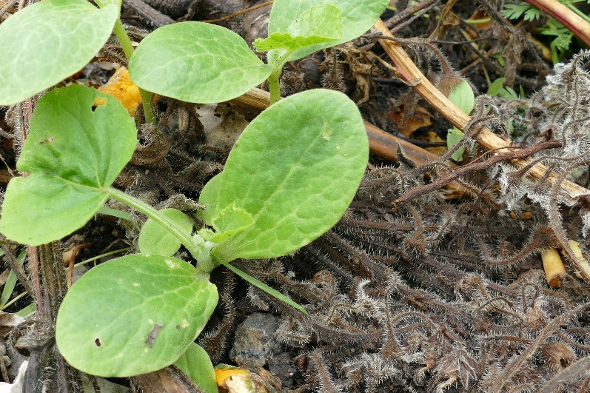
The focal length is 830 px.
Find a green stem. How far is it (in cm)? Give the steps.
Position in the image: (169, 226)
Endpoints: (109, 186), (214, 264)
Apparent size = sqrt((214 - 109)^2 + (264 - 186)^2) = 131 px
Real size: about 3.2 cm
Distance = focal length * real size / apparent size = 830 * 3.2 / 131 = 20.3 cm
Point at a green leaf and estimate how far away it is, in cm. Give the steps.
Position in the image: (292, 175)
Endpoints: (229, 260), (346, 98)
Apparent size = sqrt((346 - 229)^2 + (260 - 98)^2) = 200 px
Real size: about 4.8 cm
Distance = focal length * real size / apparent size = 830 * 4.8 / 200 = 19.9 cm
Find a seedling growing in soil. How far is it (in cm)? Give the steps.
Position in the image: (231, 223)
Endpoints: (11, 239), (366, 146)
Apparent size = sqrt((366 - 11)^2 + (239 - 146)^2) = 367 px
Real size: about 8.7 cm
Distance = focal length * real size / apparent size = 830 * 8.7 / 367 = 19.7 cm
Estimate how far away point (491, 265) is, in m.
0.232
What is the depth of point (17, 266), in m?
0.226
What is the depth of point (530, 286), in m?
0.223
